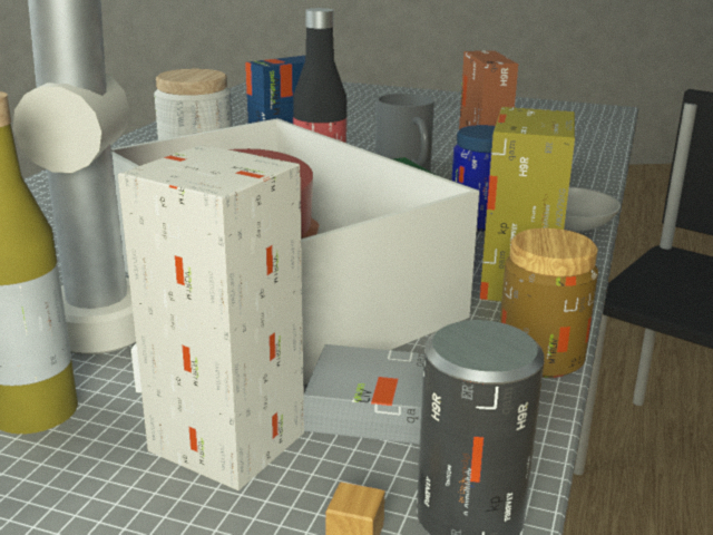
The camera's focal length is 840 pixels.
does the block at 355,511 exceed 1 m in distance from the camera
(Y/N)
Answer:
N
Find the depth of the mug at 404,127. Answer in m.
Answer:
1.09 m
How far do you reckon the block at 355,511 is from the mug at 404,127? Answer in m.
Answer:
0.69 m
The spot at 616,404 or the spot at 371,485: which one is nearer the camera?
Answer:
the spot at 371,485
Please give distance of the box at 365,394 from the spot at 234,122. Answer in m.
Answer:
0.87 m
nearer the camera? the spot at 509,262 or the spot at 13,167
Answer:
the spot at 13,167
